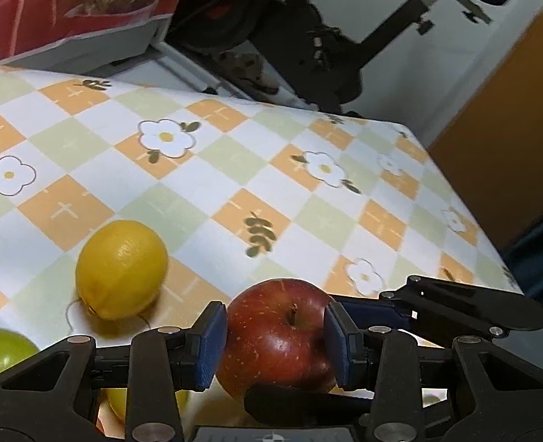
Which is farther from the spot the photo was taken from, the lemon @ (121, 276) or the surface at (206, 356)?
The lemon @ (121, 276)
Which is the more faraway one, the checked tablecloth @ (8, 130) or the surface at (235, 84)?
The surface at (235, 84)
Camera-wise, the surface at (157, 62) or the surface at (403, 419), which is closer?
The surface at (403, 419)
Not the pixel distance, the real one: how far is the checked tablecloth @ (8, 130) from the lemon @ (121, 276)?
Approx. 195 mm
